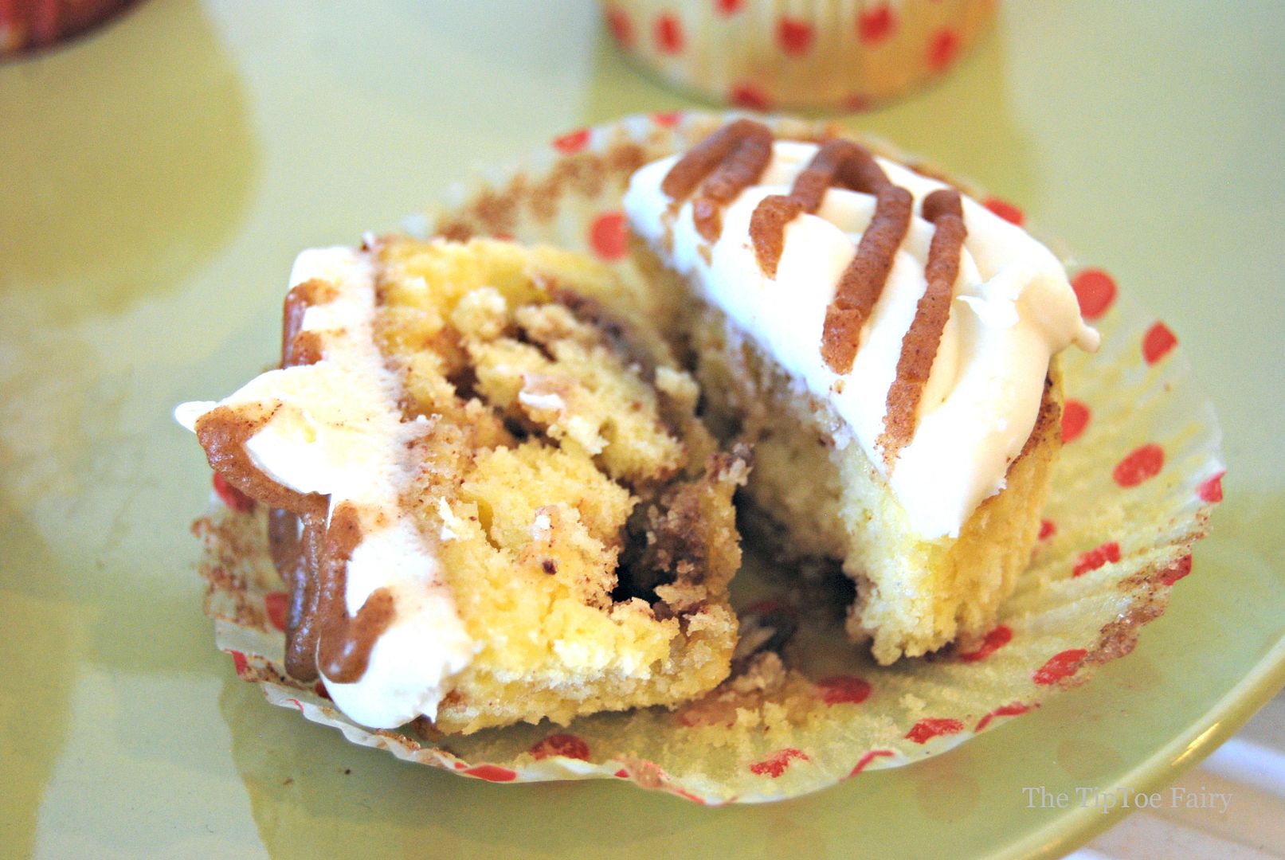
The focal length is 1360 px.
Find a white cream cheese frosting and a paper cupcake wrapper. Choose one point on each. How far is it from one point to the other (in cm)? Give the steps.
White cream cheese frosting: pixel (364, 475), depth ≈ 14.9 cm
Paper cupcake wrapper: pixel (830, 684), depth ≈ 16.8 cm
Gap across the image ≈ 6.0 cm
Depth gap = 16.8 - 14.9 = 1.9 cm
Straight-line distance = √(gap across the image² + depth gap²) = √(6.0² + 1.9²) = 6.3 cm
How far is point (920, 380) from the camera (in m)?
0.148
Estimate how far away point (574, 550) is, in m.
0.151
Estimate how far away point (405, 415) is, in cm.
15.9
